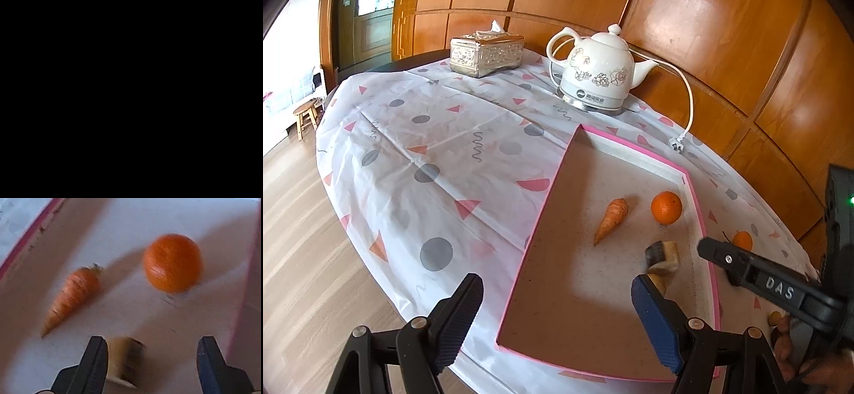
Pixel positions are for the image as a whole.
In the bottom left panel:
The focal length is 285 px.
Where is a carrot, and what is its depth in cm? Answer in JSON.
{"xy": [72, 299], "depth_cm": 19.9}
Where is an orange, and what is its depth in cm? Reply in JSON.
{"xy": [172, 262], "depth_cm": 17.7}
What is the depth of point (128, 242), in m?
0.240
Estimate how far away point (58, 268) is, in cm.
23.9
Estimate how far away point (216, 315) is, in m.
0.183
